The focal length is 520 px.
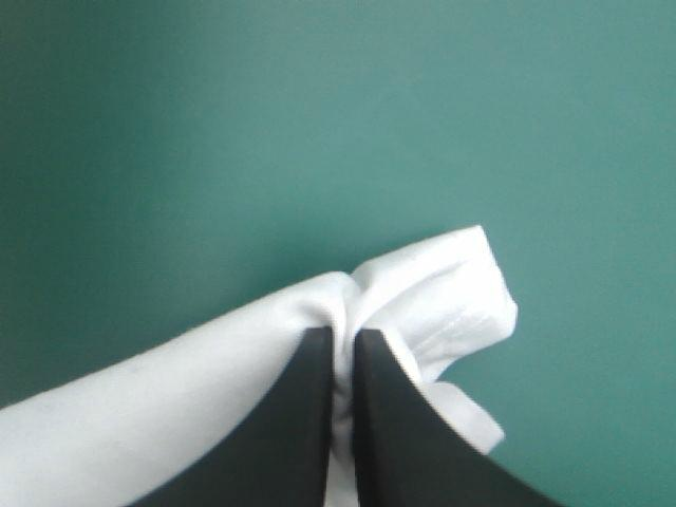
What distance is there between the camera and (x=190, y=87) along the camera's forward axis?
0.178m

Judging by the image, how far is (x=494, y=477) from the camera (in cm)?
6.6

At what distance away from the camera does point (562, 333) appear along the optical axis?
182 millimetres

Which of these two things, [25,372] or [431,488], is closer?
[431,488]

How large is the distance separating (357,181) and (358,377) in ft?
0.303

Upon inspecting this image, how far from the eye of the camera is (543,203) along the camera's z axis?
18.4cm

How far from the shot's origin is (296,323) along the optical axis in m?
0.133

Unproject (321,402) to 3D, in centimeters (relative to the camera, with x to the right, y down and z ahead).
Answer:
(-0.3, 2.9, 8.7)

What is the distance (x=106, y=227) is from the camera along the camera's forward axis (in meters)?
0.173

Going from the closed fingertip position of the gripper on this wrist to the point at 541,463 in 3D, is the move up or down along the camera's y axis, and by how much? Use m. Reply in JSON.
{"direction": "down", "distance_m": 0.047}

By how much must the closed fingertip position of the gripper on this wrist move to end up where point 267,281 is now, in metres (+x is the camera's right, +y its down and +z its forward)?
(-0.025, -0.014, 0.053)

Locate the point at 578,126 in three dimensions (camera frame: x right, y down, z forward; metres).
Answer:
(0.086, -0.036, 0.187)

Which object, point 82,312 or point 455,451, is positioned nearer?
point 455,451

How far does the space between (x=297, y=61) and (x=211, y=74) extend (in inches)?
1.16

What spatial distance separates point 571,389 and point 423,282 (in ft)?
0.243

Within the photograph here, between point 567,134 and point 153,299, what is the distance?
0.154 metres

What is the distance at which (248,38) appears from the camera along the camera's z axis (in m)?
0.180

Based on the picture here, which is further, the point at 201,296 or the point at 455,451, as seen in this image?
the point at 201,296

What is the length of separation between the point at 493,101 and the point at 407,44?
0.037 meters

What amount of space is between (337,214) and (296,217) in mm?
14

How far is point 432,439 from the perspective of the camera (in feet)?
0.247

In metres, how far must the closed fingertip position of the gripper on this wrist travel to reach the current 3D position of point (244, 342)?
0.029

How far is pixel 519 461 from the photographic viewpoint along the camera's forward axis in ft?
0.583

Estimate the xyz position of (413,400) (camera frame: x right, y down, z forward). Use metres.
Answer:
(0.013, 0.029, 0.087)

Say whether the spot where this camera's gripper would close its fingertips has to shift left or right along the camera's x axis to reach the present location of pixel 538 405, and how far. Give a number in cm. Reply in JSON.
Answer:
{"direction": "right", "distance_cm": 6.7}
